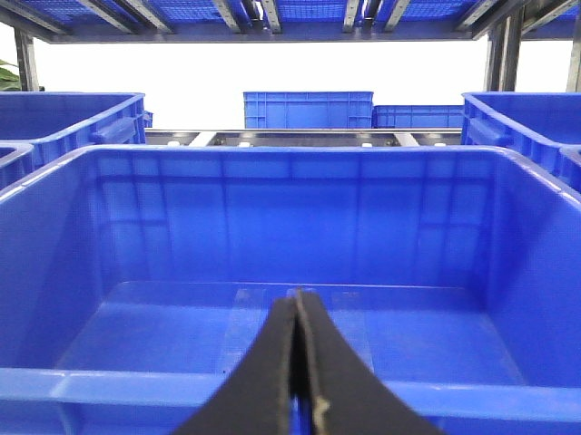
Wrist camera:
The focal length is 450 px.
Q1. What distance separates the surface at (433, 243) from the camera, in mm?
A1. About 476 mm from the camera.

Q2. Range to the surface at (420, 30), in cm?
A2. About 206.0 cm from the camera.

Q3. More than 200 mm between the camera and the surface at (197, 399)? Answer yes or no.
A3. no

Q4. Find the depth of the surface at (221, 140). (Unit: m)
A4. I'd estimate 1.132 m.

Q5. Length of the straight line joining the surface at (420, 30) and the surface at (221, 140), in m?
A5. Roughly 1.369 m in a straight line.

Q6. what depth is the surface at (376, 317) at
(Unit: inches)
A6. Maybe 17.9 in.

